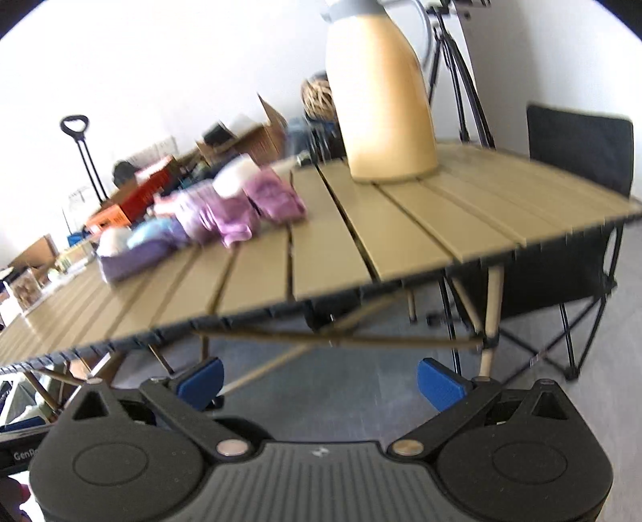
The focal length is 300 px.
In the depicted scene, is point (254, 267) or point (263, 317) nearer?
point (263, 317)

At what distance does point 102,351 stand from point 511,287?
0.570 m

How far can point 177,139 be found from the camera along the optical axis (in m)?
1.053

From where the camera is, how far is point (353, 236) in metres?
0.264

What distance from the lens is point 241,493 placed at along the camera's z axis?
0.042m

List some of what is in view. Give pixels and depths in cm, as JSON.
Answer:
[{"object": "cream jug", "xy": [385, 100], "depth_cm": 32.4}]

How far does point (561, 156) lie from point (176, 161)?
1.143m

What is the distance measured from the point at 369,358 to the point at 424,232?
0.604 meters

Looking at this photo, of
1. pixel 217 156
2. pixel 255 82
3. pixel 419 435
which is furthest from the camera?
pixel 255 82

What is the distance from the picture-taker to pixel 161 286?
0.898 feet

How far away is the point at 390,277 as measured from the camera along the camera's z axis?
19.0cm

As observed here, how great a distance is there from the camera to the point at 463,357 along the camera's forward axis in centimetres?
70.0

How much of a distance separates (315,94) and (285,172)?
0.482 metres

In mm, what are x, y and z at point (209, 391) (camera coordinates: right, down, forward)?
(-45, 41, 109)

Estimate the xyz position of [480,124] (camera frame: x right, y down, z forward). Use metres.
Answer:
(0.542, -0.566, 0.799)

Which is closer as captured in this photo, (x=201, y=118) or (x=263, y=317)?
(x=263, y=317)

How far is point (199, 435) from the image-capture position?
2.32 inches

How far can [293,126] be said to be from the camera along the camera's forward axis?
776 mm
